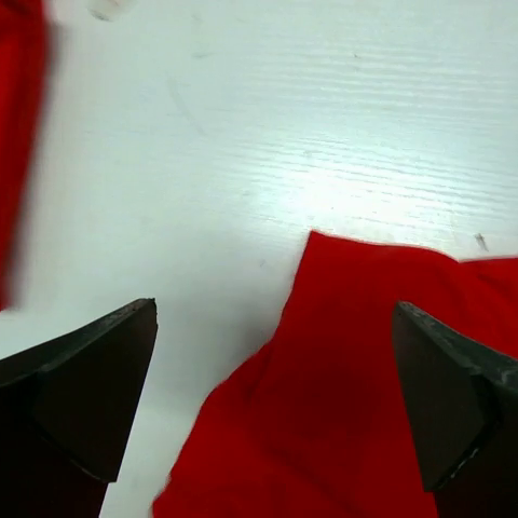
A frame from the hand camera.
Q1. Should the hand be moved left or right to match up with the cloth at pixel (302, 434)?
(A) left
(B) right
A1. B

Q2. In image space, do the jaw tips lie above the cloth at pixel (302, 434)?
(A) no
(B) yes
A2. B

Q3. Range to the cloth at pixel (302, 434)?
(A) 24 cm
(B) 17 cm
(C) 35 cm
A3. A

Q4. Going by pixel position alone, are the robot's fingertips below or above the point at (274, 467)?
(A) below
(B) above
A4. B

